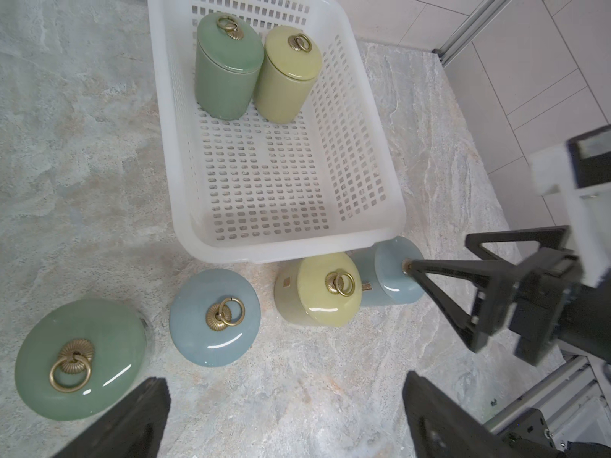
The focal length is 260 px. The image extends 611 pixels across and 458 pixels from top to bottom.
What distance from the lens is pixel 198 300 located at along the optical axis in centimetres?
21.1

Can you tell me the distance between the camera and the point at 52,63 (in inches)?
11.65

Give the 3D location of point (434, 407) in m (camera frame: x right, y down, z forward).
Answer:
(0.039, 0.051, 0.079)

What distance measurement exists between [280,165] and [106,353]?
293 millimetres

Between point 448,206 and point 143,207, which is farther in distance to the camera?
point 448,206

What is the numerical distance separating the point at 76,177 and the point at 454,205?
0.608 meters

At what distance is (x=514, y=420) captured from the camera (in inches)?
16.55

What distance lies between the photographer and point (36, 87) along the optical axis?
0.924 feet

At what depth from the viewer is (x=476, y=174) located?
59.4 cm

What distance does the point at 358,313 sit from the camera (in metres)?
0.373

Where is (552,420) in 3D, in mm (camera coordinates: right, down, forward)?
(411, 299, 445)

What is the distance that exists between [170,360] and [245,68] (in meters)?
0.320

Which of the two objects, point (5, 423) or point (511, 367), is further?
point (511, 367)

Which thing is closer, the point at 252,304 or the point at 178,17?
the point at 252,304

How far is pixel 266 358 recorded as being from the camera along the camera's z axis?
0.303 metres

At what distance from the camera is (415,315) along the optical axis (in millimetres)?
415

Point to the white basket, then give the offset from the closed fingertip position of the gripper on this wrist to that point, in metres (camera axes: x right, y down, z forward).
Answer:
(287, 250), offset (-0.012, -0.034, 0.157)

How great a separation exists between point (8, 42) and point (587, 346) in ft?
2.000
